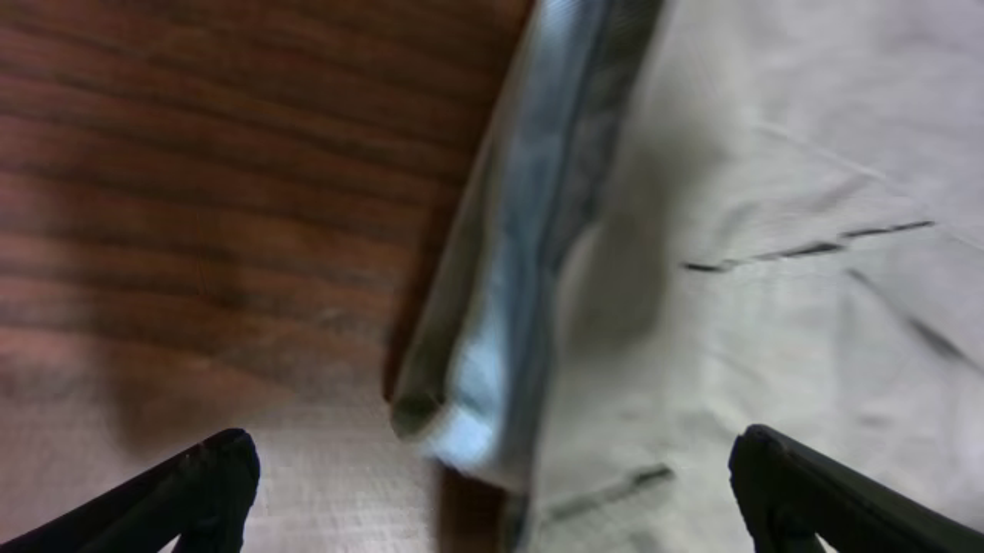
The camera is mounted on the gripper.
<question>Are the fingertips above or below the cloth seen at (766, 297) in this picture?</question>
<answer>Below.</answer>
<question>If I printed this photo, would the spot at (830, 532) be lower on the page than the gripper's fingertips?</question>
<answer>Yes.</answer>
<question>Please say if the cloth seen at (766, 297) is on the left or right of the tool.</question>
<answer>Right.</answer>
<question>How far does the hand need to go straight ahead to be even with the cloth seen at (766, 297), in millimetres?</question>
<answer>Approximately 95 millimetres.</answer>
